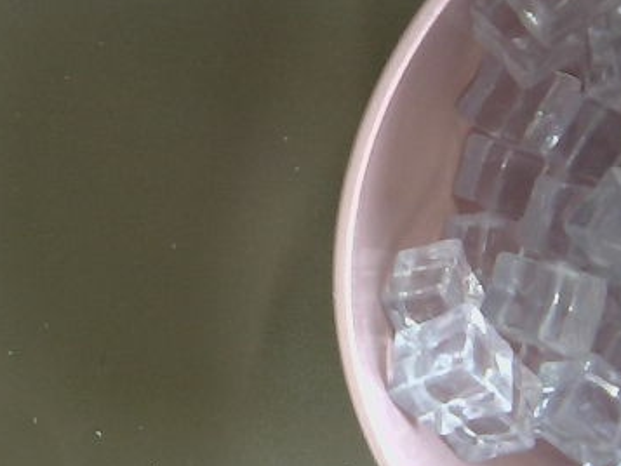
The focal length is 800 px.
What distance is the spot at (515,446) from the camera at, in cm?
Approximately 22.2 cm

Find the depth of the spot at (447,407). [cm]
Approximately 21.2 cm

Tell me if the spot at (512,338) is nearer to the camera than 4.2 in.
No

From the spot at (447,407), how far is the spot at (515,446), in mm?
Approximately 24 mm

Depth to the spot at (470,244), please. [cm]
Approximately 24.0 cm

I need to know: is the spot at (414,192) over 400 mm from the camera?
No

